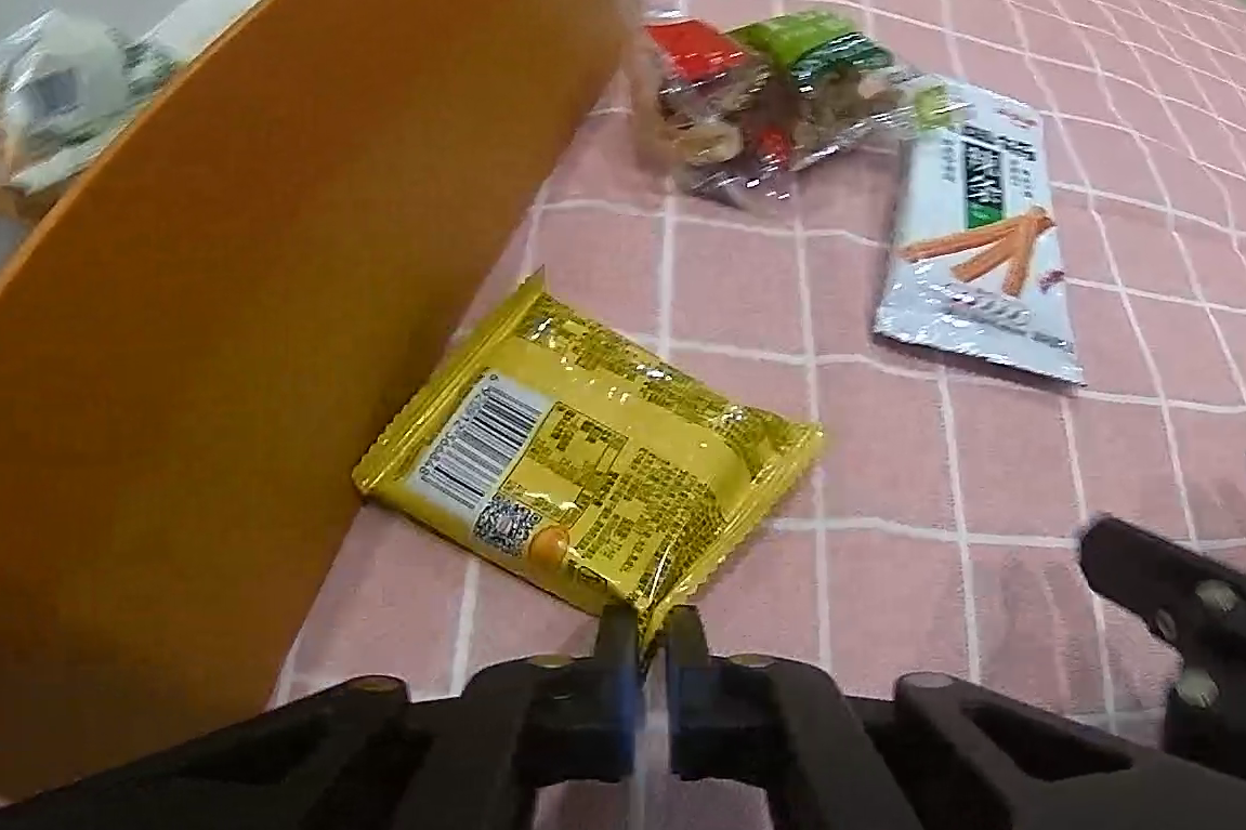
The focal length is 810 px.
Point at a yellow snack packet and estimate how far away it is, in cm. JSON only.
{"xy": [590, 469], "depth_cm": 16.7}
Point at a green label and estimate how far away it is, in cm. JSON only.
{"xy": [816, 82], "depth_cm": 21.6}
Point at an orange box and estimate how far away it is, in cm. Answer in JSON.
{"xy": [222, 361], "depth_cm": 10.7}
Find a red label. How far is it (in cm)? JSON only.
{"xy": [695, 48], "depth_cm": 20.8}
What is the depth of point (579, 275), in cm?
21.4
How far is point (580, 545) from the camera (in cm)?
15.9
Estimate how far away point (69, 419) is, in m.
0.078
